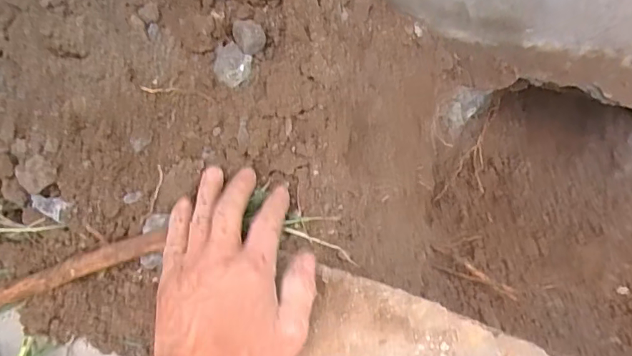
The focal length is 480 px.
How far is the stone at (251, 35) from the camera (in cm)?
41.9
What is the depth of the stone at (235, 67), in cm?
42.1
